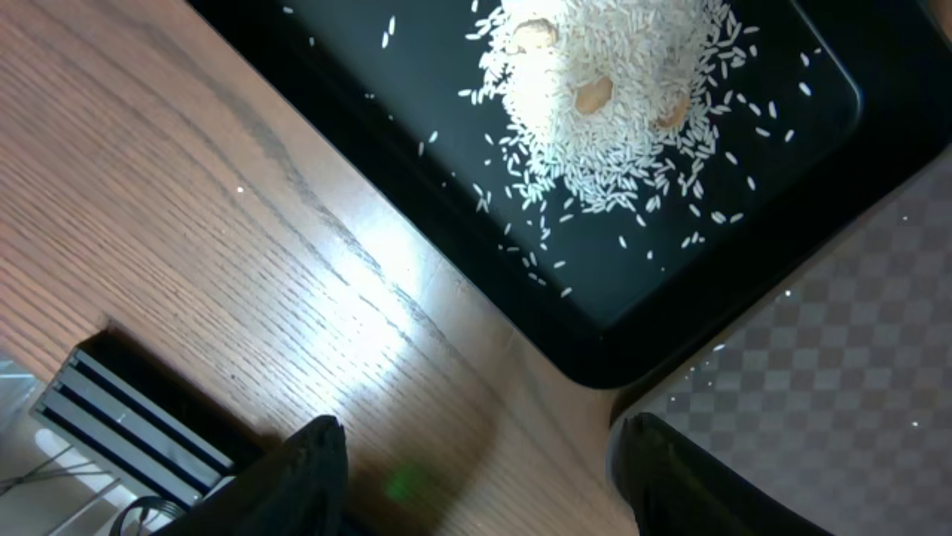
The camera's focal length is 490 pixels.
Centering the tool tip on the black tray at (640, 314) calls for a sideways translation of 3.2 in right.
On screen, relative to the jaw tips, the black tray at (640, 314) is higher.
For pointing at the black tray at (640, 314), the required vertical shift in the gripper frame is down.
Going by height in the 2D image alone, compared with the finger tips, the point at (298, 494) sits lower.
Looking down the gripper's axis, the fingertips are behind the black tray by 5.4 in.
